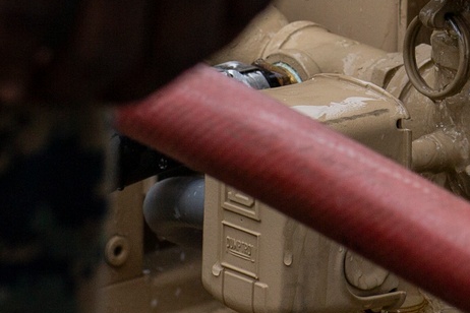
1. For this image, determine the depth of the metal d-ring seen at 463,56. I need it in centimetres. A rough figure will do. Digits only.
150
